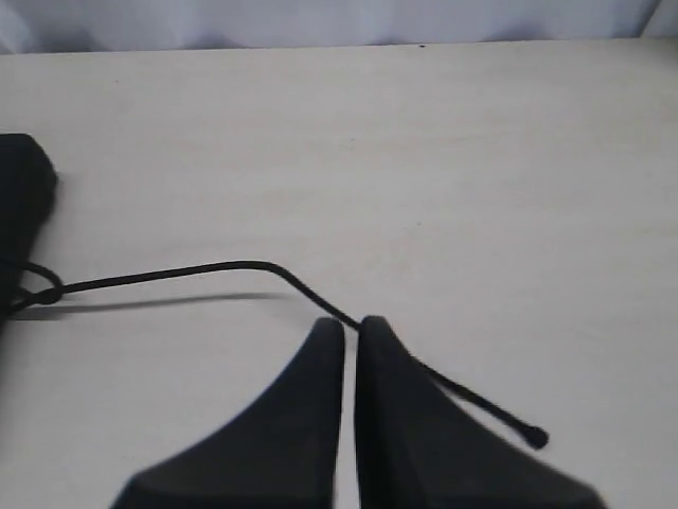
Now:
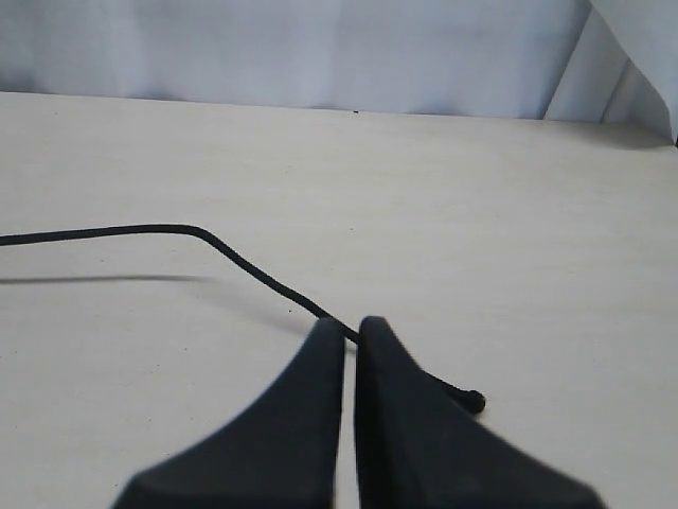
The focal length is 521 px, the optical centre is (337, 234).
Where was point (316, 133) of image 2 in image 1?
[379, 84]
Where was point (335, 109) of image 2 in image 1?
[399, 43]
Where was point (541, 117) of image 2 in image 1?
[638, 34]
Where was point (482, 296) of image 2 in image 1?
[545, 306]
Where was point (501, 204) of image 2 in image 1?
[577, 177]
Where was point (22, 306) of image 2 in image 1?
[129, 334]
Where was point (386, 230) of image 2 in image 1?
[451, 223]
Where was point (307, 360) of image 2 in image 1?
on the gripper
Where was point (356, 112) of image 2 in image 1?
[422, 47]
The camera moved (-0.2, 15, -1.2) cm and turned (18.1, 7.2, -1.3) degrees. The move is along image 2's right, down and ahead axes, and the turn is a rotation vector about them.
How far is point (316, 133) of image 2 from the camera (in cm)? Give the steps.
In image 1: (379, 84)
Lens distortion: small
Corrected for the turn = (379, 84) rotated by (-18.1, -7.2, 1.3) degrees = (314, 253)
Shift in y = 253 - 133 = 120 px
Pixels from centre = 253 - 234 = 19 px
Depth = (focal length * move down - pixels from centre * move ahead) / shift = (521 * 15 - 19 * (-1.2)) / 120 = (7815 - (-22.8)) / 120 = 7837.8 / 120 = 65.3 cm
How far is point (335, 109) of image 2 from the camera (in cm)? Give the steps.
In image 1: (399, 43)
Lens distortion: small
Corrected for the turn = (399, 43) rotated by (-18.1, -7.2, 1.3) degrees = (333, 217)
Shift in y = 217 - 109 = 108 px
Pixels from centre = 217 - 234 = -17 px
Depth = (focal length * move down - pixels from centre * move ahead) / shift = (521 * 15 - (-17) * (-1.2)) / 108 = (7815 - 20.4) / 108 = 7794.6 / 108 = 72.2 cm
